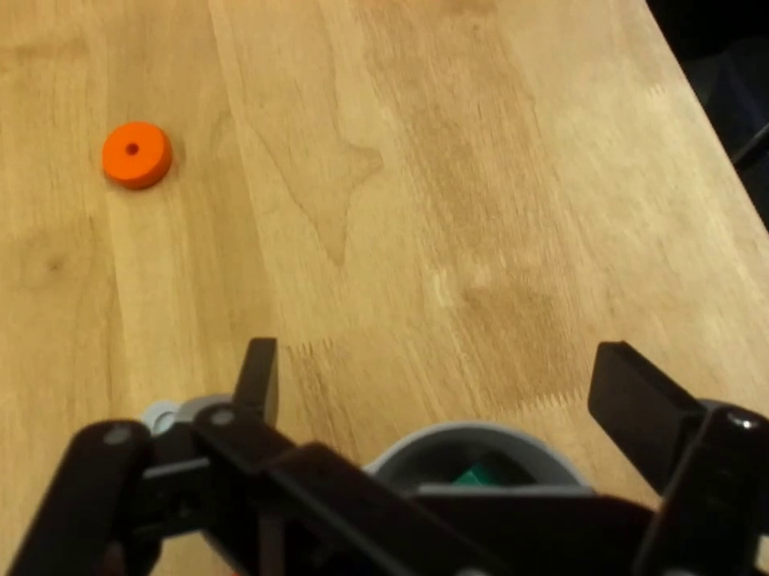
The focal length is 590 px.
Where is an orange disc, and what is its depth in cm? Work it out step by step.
Pixel: (138, 146)
Edge pixels: (102, 155), (171, 155)
Apparent span = 171 - 102 = 69 px
Actual span ≈ 3.8 cm
Distance = focal length * actual span / apparent span = 590 * 3.8 / 69 = 32.5 cm
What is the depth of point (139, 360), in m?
0.286
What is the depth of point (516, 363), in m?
0.260
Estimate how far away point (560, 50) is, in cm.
30.3
